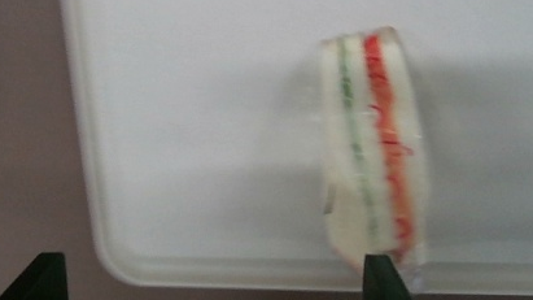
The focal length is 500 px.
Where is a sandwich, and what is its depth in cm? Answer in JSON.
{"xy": [372, 157], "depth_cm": 29.2}
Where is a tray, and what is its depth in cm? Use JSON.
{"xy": [201, 105], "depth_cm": 34.9}
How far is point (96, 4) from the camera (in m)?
0.34
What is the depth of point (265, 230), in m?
0.37
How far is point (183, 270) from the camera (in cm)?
38.1
